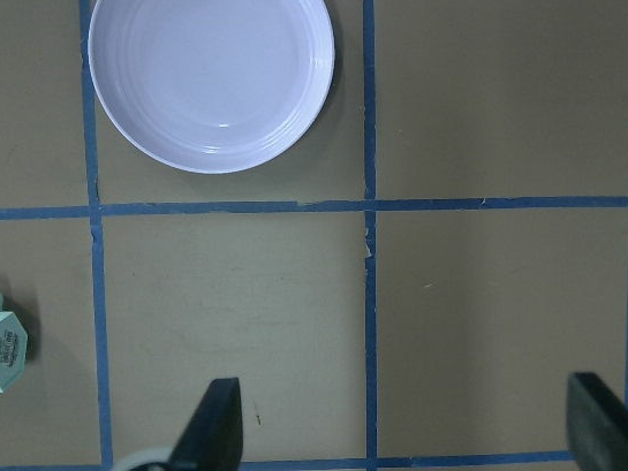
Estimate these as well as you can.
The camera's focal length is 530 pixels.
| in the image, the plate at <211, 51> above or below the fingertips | above |
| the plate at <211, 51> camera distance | 46.4 cm |
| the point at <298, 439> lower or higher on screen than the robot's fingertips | lower |
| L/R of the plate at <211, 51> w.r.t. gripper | left |
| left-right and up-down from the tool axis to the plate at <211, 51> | left: 14.1 cm / up: 15.1 cm |
